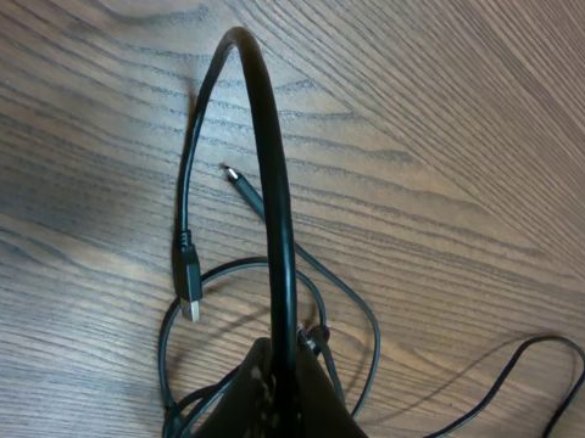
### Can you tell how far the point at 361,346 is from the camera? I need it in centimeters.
The point at 361,346 sits about 28.7 cm away.

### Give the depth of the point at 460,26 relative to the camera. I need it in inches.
I'd say 9.1 in.

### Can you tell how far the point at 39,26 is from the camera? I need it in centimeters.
It's about 15.2 cm away.

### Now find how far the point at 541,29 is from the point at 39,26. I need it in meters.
Roughly 0.287 m.

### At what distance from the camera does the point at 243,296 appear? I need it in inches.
9.1 in, roughly.

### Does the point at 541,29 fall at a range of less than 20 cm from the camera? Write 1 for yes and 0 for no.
0

